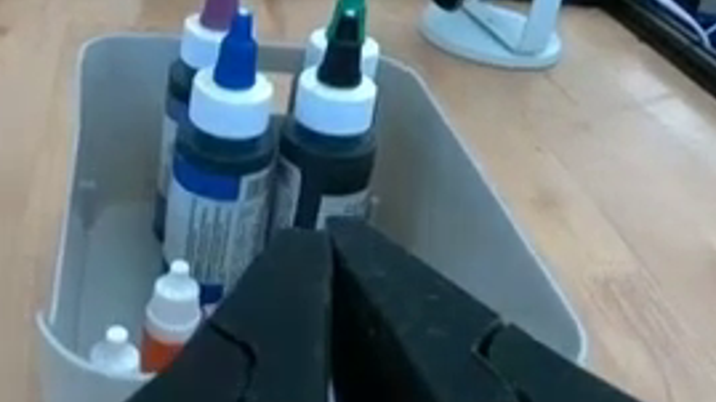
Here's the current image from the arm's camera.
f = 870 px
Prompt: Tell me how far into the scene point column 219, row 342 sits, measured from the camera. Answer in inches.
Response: 2.8 inches.

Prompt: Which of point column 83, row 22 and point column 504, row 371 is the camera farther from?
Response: Point column 83, row 22.

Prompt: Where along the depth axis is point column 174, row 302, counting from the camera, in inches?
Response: 10.8 inches.

